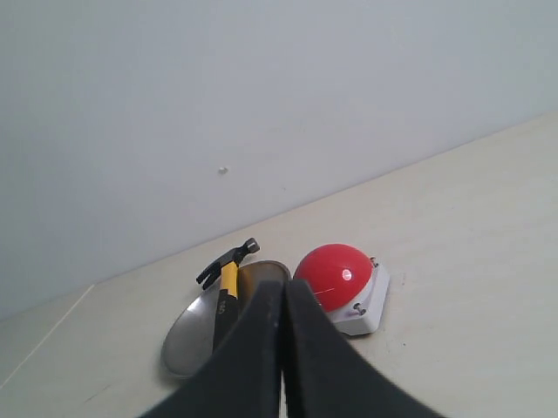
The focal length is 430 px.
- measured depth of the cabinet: not found
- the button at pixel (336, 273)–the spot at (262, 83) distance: 0.340 m
